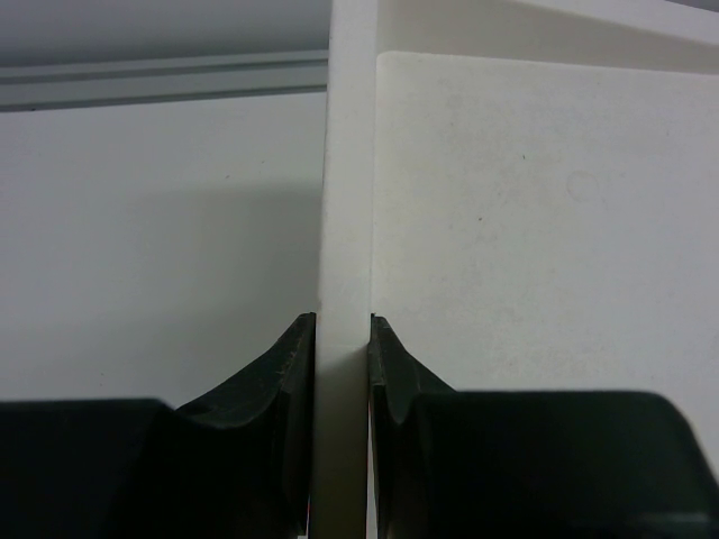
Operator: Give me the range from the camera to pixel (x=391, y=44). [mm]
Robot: 165 mm.
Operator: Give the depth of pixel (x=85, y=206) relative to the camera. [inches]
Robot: 15.5 in.
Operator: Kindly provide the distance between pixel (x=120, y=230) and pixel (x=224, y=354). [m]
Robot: 0.146 m.
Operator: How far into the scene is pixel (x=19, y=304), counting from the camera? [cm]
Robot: 37.5 cm.
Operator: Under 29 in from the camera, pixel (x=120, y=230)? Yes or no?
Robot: Yes.
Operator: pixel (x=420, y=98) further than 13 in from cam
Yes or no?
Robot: No.
